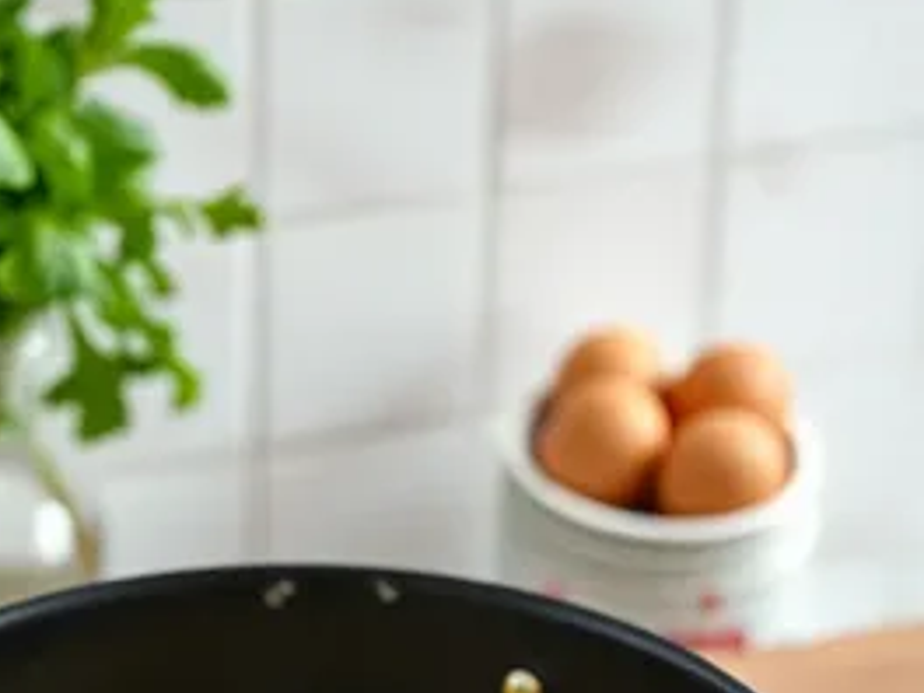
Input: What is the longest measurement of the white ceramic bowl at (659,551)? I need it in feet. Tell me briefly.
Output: 0.3 feet or so.
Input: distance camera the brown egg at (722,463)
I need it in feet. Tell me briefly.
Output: Looks like 5.4 feet.
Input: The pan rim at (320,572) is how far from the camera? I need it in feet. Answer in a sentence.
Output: I'd estimate 4.7 feet.
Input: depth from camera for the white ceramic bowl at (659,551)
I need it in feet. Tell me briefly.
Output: About 5.4 feet from the camera.
